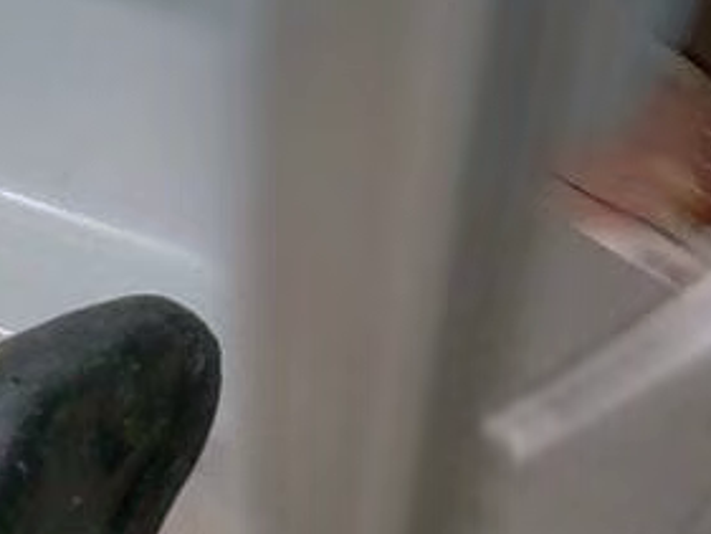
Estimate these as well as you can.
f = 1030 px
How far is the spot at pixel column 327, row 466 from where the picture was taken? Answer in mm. 311 millimeters
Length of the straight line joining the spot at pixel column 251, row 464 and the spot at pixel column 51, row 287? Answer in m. 0.116 meters
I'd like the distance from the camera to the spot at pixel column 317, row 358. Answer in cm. 28.3 centimeters
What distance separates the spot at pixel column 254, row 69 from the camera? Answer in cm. 22.8 centimeters
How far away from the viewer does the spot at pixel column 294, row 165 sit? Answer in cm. 24.5 centimeters
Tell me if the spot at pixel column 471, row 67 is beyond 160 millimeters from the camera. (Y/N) Y
